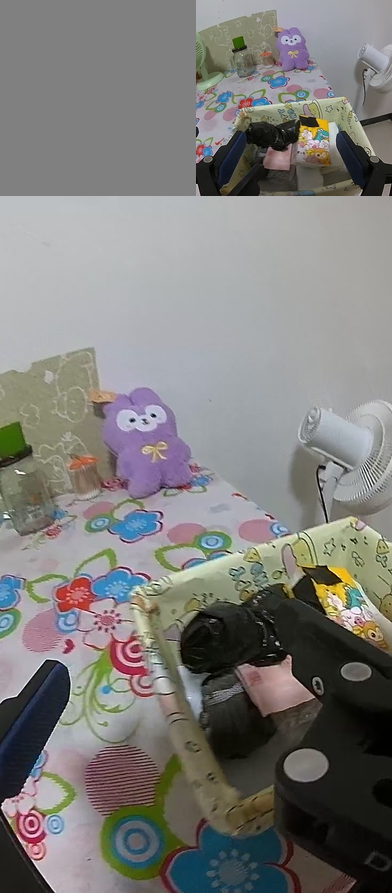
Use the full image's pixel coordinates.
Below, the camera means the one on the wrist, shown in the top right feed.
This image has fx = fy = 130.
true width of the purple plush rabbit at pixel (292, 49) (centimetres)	12.9
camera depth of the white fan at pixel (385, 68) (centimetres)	51.5
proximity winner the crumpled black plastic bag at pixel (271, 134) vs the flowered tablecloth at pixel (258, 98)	crumpled black plastic bag
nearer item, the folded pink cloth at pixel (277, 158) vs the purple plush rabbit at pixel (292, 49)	folded pink cloth
